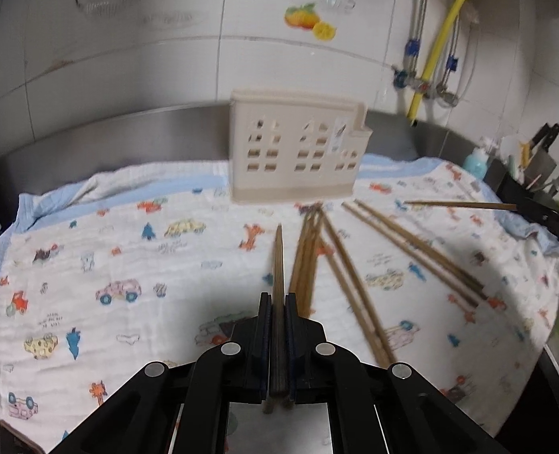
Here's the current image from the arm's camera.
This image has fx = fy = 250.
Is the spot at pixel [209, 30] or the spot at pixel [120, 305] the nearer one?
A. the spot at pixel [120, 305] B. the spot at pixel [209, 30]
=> A
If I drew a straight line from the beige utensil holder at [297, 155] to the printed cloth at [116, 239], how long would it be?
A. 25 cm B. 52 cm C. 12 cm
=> A
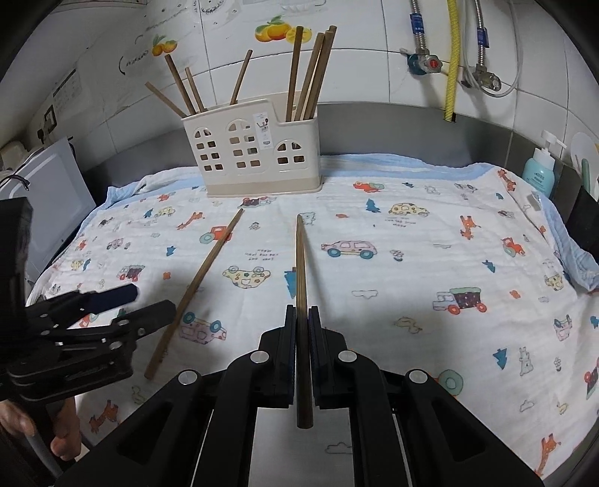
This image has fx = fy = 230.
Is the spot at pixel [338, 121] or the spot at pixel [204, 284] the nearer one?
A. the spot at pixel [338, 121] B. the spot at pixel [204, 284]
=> B
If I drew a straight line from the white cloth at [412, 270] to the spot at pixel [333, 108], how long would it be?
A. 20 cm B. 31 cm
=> B
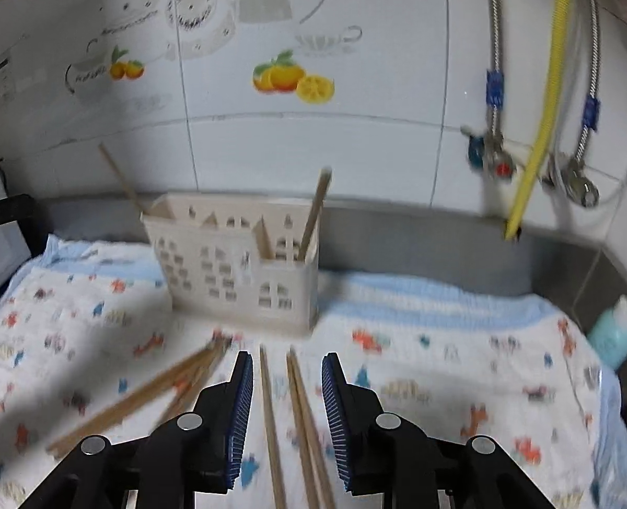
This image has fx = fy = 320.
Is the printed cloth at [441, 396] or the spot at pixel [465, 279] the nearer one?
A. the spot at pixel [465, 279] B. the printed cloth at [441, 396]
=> B
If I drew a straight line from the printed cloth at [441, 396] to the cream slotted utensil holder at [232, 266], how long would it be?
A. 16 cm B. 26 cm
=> B
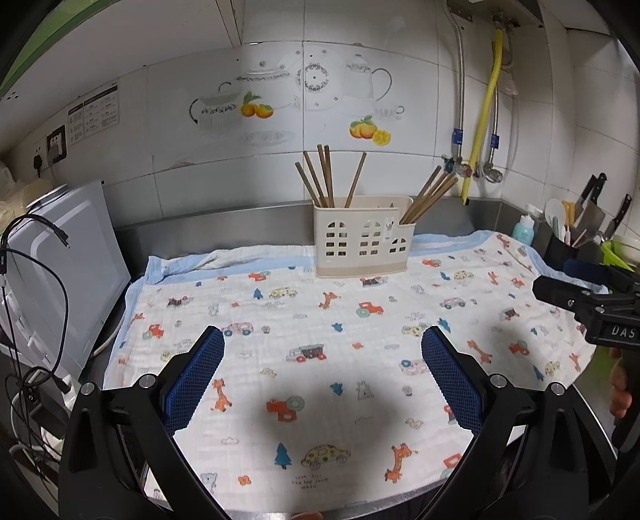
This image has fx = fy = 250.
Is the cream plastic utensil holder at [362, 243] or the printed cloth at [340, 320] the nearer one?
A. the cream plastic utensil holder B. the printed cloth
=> B
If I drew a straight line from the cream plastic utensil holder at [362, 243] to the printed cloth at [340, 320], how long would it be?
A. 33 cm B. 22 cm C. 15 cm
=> C
